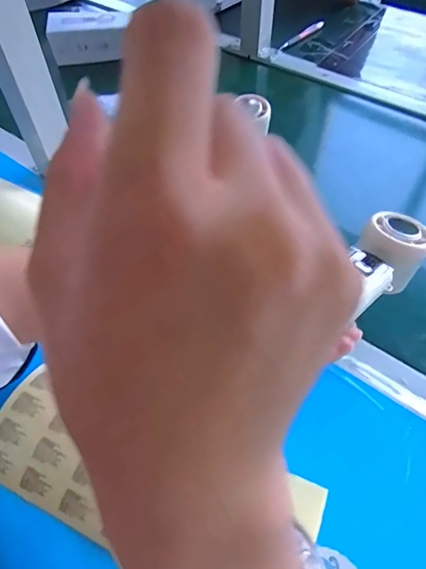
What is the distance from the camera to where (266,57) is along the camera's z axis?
737 mm

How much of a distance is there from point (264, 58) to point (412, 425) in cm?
67.1

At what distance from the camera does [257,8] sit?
0.68 m

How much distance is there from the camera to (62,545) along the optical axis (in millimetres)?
290

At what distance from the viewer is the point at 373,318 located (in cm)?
39.7

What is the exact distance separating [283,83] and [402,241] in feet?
2.28

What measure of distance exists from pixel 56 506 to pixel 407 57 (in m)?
0.83

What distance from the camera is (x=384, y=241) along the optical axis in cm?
33.2

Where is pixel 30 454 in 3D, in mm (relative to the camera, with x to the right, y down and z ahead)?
(-141, 131, 309)

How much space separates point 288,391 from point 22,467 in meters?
0.29

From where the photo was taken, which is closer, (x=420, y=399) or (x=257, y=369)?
(x=257, y=369)

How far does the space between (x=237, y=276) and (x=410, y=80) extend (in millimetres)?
747

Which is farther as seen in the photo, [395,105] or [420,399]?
[395,105]

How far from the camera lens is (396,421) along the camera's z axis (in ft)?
1.10

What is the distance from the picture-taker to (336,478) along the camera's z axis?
35.0 cm

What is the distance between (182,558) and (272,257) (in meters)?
0.08

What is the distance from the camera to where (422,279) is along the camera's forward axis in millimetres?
417

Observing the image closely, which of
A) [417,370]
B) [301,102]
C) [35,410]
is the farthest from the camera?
[301,102]

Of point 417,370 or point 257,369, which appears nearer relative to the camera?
point 257,369

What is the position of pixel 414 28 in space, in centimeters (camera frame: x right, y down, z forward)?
(39.7, -50.5, 79.0)

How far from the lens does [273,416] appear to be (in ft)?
0.33

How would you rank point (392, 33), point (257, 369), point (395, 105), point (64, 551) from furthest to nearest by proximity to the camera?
point (392, 33), point (395, 105), point (64, 551), point (257, 369)

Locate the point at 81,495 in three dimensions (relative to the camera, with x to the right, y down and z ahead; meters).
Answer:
(-0.097, 0.155, 0.293)
